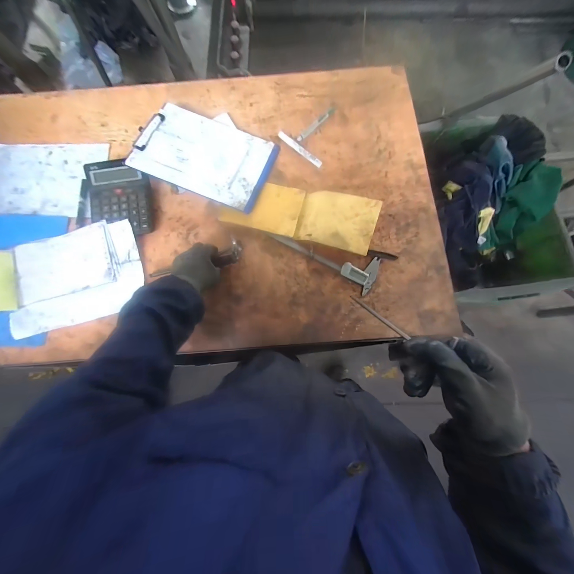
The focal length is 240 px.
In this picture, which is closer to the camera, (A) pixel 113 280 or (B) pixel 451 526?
(B) pixel 451 526

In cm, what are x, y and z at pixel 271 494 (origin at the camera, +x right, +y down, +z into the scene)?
(-1.2, 15.2, 17.7)

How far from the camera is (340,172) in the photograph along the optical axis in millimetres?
608

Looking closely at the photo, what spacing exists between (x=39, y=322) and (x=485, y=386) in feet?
2.643

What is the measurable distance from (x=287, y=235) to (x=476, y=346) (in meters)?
0.416

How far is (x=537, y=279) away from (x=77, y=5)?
1.649 meters

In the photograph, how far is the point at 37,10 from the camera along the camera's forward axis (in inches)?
39.31

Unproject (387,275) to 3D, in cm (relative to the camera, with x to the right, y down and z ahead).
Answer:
(22.5, -2.6, 54.1)

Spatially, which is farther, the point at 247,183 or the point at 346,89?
the point at 346,89

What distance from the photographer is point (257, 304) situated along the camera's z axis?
1.809 feet

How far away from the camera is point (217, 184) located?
57.7 centimetres

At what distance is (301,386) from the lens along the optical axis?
341 millimetres

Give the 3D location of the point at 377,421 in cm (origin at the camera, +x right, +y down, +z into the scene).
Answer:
(12.6, 18.7, 33.5)

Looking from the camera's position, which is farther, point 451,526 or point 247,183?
point 247,183

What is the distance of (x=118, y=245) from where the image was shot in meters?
0.572

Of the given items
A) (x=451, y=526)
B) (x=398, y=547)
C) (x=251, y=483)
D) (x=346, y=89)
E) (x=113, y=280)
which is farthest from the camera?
(x=346, y=89)

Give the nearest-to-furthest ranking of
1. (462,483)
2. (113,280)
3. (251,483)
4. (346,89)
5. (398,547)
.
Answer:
1. (398,547)
2. (251,483)
3. (462,483)
4. (113,280)
5. (346,89)

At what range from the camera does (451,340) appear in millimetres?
258

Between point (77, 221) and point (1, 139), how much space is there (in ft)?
0.991

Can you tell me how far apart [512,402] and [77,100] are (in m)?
1.039

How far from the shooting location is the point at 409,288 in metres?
0.535

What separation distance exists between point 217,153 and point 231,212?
0.530ft

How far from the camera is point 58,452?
170 mm
